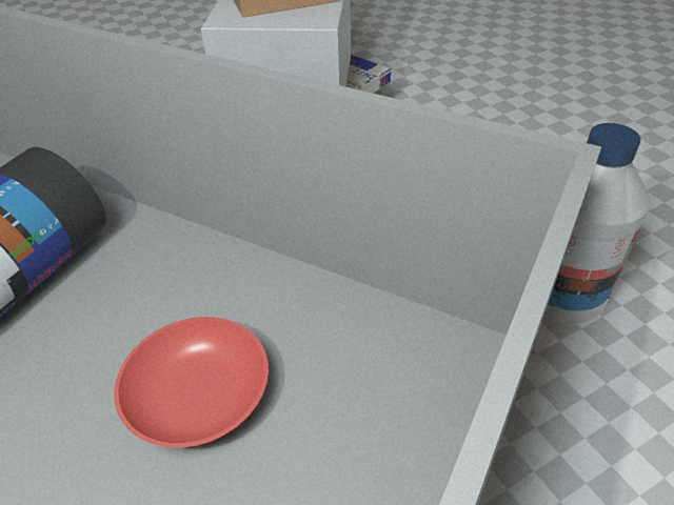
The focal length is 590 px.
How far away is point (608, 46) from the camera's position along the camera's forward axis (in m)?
0.764

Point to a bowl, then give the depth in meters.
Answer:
(191,382), 0.412 meters

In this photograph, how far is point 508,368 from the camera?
22.1cm

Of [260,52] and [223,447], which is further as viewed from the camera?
[260,52]

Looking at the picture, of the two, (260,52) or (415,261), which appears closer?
(415,261)

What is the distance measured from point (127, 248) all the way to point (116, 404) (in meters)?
0.175

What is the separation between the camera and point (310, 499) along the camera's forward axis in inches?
13.98

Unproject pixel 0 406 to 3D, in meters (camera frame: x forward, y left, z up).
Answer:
(0.407, 0.233, -0.107)

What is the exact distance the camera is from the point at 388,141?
373 millimetres

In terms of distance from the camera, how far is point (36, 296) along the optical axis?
0.480 meters

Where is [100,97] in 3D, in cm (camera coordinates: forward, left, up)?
(48.3, 19.4, 12.8)

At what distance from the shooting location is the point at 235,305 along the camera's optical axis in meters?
0.466

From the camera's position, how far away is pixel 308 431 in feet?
1.268

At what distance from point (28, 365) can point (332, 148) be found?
27.2 cm

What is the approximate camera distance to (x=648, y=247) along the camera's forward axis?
1.646ft

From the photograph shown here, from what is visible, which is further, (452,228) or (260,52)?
(260,52)

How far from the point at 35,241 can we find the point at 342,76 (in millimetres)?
311

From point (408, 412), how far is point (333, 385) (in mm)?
55
